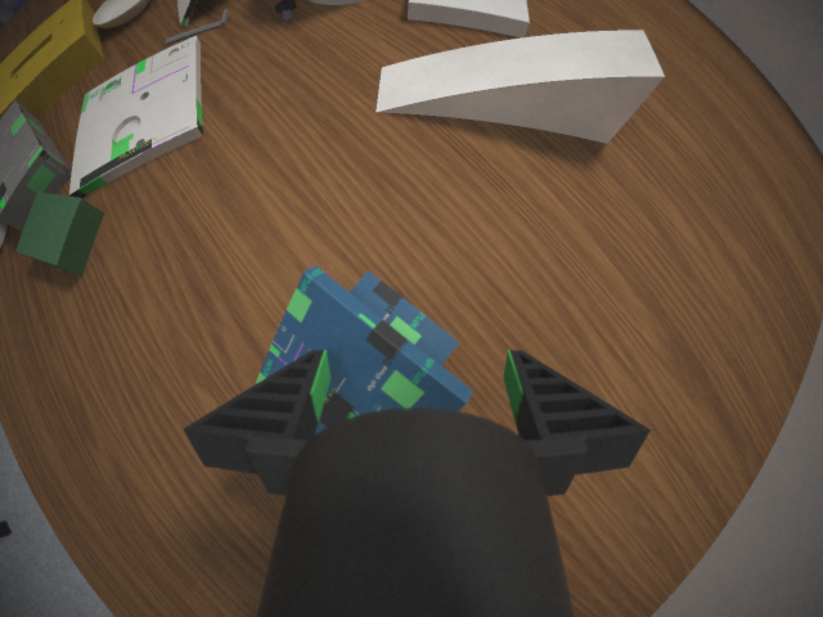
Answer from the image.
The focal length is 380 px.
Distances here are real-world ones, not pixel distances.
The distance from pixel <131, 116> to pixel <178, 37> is 4.3 inches.
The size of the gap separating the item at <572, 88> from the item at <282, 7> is 4.6 inches.
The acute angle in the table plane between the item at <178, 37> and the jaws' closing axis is 10°.
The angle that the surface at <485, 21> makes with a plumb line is 0°.
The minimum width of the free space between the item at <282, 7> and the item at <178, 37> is 2.0 inches.
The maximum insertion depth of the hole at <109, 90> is 0.2 inches.
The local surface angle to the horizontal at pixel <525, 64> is 25°.
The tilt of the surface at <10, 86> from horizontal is 0°.
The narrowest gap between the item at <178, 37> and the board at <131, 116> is 0.8 inches.
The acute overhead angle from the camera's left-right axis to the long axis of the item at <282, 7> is 75°.
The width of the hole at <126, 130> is 1.2 inches.
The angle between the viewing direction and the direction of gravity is 11°.
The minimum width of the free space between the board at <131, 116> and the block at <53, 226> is 0.3 inches.
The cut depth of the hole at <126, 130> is 0.2 inches.
